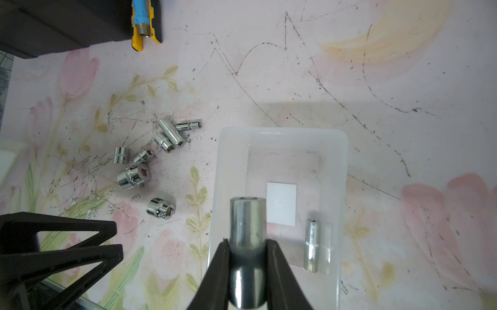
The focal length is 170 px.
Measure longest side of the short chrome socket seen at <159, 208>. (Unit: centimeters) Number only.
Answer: 3.6
